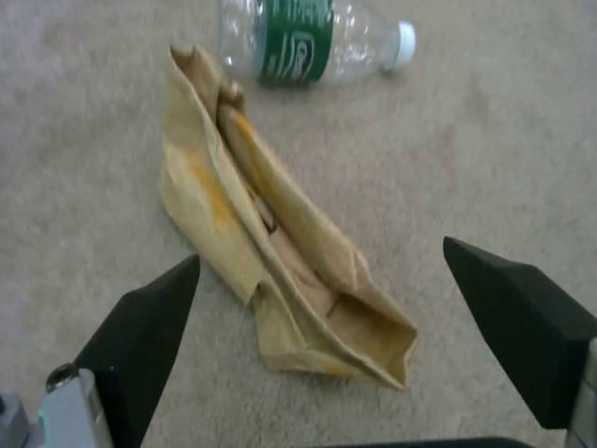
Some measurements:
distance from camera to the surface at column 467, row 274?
It's roughly 0.112 m from the lens.
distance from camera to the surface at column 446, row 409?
It's roughly 0.192 m from the lens.
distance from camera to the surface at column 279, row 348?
It's roughly 0.172 m from the lens.
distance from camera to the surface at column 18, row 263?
It's roughly 0.179 m from the lens.
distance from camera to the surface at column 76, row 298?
It's roughly 0.178 m from the lens.
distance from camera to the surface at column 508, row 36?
It's roughly 0.373 m from the lens.
